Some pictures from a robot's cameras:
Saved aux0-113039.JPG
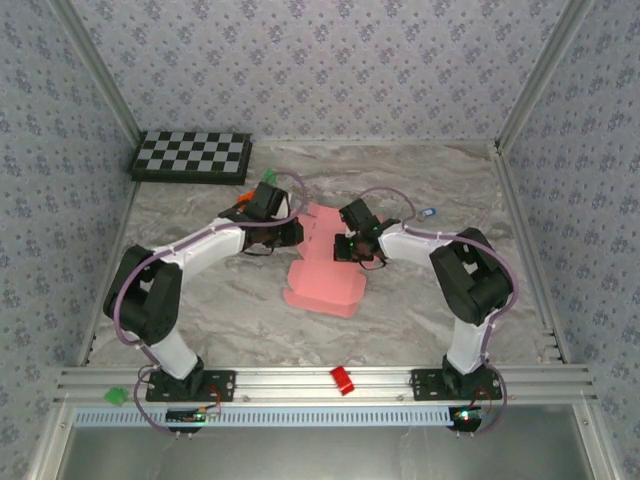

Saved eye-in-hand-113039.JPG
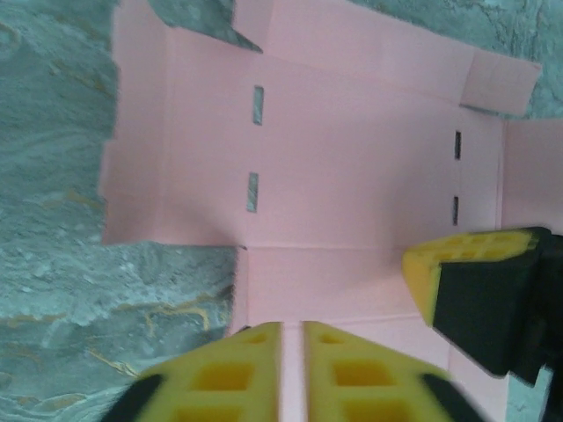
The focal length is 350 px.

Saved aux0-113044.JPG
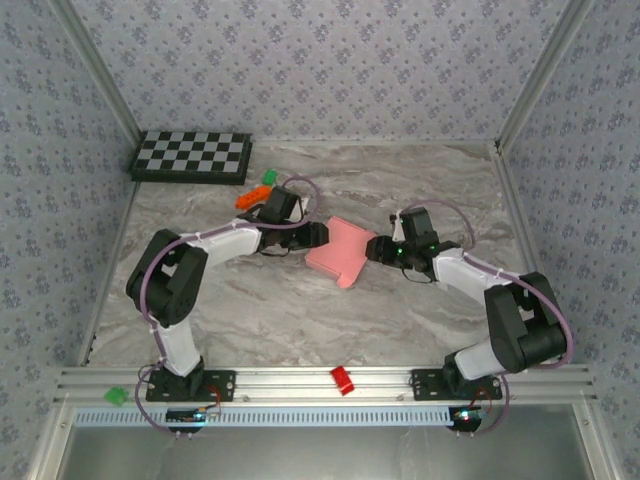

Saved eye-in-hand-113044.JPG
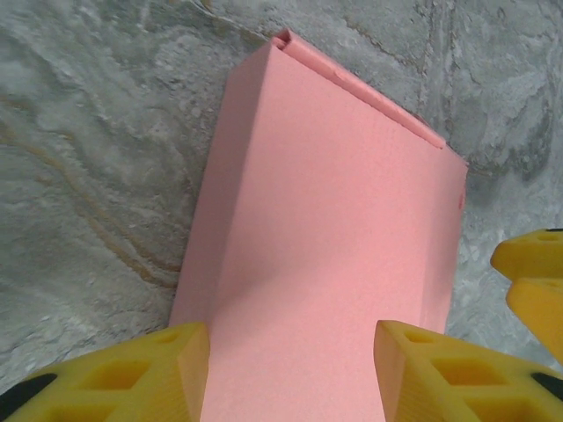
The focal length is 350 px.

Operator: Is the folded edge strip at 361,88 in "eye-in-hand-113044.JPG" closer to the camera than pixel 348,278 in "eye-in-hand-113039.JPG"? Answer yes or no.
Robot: Yes
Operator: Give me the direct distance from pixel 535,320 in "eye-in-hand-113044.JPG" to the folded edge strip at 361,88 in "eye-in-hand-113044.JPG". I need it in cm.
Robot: 12.8 cm
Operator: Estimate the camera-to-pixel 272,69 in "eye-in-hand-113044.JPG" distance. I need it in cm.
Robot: 11.1 cm
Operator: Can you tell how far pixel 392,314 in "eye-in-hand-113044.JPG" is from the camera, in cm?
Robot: 15.0 cm
